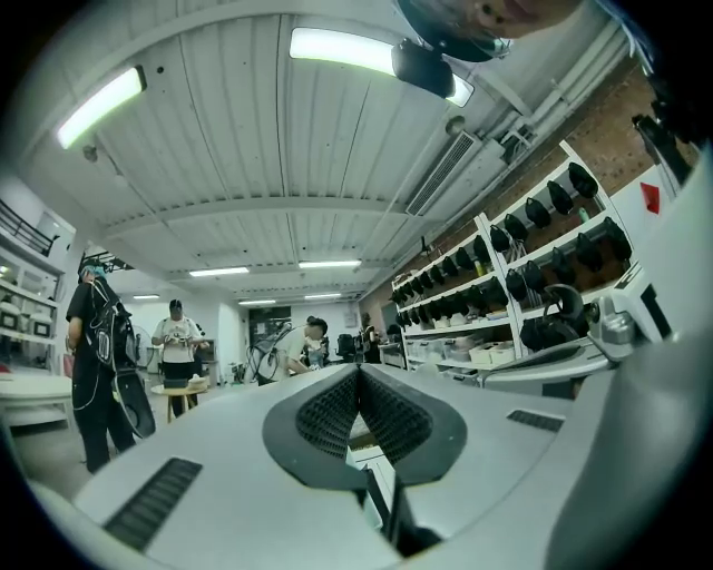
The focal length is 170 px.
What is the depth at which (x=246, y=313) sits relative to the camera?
4.853m

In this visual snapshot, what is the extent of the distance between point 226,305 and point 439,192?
578.3cm

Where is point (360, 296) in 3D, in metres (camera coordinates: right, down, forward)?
(0.177, 0.507, 5.320)

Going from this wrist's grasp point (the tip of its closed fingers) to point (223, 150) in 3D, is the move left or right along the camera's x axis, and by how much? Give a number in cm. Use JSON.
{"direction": "left", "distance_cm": 139.2}

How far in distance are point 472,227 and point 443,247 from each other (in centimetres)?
68.8

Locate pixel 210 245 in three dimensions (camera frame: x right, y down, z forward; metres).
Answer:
(-2.798, -0.685, 2.619)

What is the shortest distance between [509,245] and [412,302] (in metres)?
1.888

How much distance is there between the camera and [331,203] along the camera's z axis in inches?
86.80

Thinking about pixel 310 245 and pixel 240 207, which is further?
pixel 310 245

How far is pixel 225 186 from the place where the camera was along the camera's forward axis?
1.652 m

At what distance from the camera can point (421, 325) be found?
2.565m

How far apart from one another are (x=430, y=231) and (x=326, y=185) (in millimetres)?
2112

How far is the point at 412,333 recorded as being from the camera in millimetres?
2808

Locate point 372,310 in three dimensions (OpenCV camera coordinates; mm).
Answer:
(552, 909, 5134)

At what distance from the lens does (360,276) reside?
5032 mm

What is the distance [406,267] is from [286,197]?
3.131m

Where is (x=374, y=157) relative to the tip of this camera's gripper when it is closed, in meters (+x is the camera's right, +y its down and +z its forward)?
(0.229, -1.515, 1.607)

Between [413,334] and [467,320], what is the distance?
3.810 feet

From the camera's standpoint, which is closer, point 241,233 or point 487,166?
point 487,166

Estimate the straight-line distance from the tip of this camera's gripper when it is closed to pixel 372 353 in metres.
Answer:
3.320

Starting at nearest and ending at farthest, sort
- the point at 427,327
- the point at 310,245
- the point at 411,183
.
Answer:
the point at 411,183 → the point at 427,327 → the point at 310,245

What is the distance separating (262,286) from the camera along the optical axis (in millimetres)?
4642

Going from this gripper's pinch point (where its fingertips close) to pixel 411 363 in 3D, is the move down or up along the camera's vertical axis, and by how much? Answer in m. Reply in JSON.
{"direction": "down", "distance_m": 1.484}

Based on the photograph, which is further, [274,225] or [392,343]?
[392,343]

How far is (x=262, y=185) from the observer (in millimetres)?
1810

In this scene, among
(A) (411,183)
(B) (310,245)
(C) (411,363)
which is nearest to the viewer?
(A) (411,183)

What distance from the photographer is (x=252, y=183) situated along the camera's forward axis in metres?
1.740
